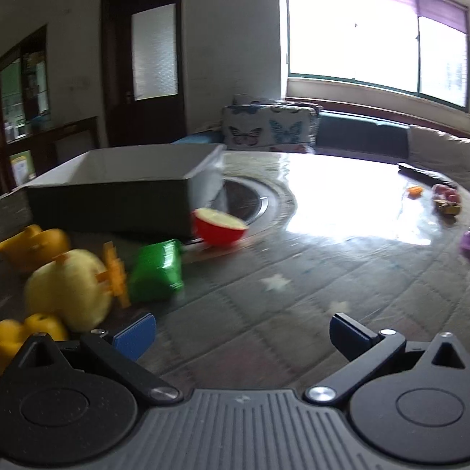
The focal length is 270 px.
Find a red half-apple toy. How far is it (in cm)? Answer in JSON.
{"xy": [219, 229], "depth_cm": 25.7}
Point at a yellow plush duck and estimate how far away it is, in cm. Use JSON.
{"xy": [32, 248], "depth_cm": 20.2}
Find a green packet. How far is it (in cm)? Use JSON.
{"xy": [155, 278], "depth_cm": 18.9}
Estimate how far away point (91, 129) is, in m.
2.122
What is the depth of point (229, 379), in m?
0.146
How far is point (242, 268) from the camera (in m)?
0.239
